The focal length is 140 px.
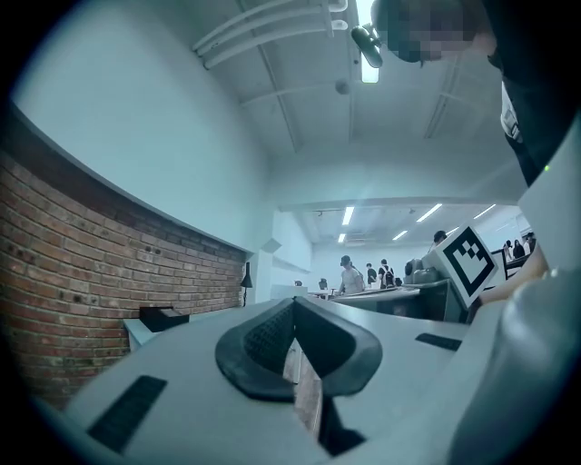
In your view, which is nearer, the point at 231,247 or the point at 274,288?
the point at 231,247

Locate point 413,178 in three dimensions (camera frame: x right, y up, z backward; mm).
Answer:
(1737, 741, -1529)

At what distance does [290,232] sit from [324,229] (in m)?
2.10

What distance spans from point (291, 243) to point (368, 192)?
220.5cm

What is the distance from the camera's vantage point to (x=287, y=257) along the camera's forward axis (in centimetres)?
305.5

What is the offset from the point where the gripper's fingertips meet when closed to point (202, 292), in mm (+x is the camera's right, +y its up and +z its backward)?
(-787, -495, -903)

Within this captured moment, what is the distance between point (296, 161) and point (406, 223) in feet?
14.86

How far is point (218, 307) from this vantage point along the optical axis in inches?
45.49

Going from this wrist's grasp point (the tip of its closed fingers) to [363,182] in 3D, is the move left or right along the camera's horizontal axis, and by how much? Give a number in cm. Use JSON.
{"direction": "right", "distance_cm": 97.4}

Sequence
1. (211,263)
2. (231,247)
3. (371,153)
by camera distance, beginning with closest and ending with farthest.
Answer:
1. (211,263)
2. (231,247)
3. (371,153)

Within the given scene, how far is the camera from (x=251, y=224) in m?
1.63

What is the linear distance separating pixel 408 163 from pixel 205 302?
10.116ft

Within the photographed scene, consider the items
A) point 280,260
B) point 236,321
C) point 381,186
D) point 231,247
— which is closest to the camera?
point 236,321

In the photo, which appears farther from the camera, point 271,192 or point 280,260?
point 280,260

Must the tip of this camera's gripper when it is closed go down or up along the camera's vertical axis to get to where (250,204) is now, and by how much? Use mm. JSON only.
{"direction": "up", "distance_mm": 361}

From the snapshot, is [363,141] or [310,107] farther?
[363,141]

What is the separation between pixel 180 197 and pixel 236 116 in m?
1.25

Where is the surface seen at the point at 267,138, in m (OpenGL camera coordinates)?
(-0.402, 1.465, -1.947)

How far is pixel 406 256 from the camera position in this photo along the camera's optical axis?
4.56 m

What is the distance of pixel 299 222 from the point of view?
13.806ft

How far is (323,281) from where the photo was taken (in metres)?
4.99

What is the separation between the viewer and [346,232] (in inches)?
201.62

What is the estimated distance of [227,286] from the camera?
4.367 ft

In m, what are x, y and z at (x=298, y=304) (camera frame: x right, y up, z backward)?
(0.004, -0.058, -0.098)

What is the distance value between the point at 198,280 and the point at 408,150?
327.0 cm

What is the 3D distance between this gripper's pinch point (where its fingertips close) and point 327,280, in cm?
558.5

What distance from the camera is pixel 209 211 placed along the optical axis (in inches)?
39.61
